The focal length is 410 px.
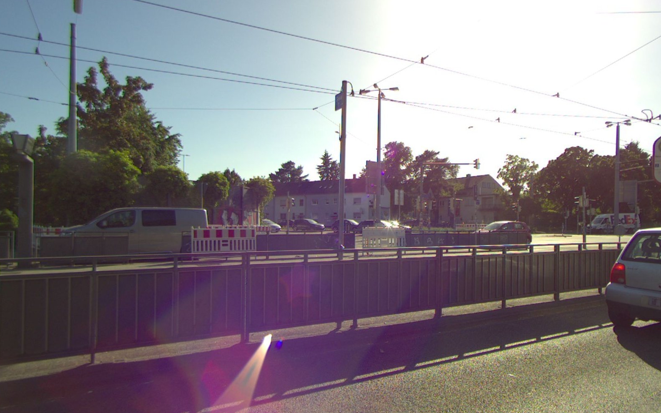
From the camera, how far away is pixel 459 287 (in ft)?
20.2

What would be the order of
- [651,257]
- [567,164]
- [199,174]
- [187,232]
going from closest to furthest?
[651,257] < [187,232] < [199,174] < [567,164]

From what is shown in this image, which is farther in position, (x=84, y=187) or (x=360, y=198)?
(x=360, y=198)

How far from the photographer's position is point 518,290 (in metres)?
6.80

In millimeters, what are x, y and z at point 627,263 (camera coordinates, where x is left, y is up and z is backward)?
(-4105, -755, -5453)

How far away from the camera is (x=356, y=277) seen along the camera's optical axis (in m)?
5.22

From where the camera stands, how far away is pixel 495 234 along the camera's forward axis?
20136 millimetres

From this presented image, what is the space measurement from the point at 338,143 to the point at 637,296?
4485 mm

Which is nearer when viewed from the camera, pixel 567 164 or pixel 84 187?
pixel 84 187

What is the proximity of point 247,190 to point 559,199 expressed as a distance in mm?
66780

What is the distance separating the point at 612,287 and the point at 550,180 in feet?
239

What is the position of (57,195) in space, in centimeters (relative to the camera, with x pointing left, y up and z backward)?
(1283, 47, -2001)

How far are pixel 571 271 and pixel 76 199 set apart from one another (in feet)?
68.6

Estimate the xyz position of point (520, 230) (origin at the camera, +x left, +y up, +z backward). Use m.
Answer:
(-10.06, -1.20, -21.22)

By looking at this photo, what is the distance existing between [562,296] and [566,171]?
6781cm

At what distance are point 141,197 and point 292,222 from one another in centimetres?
2813

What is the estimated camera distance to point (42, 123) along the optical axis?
24.1 meters

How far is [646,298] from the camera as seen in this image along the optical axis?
5125mm

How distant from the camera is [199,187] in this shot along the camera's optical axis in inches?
840

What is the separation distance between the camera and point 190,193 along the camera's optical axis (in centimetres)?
2425

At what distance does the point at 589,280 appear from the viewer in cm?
778

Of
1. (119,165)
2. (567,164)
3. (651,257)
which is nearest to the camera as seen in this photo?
(651,257)

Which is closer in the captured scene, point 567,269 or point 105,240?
point 567,269
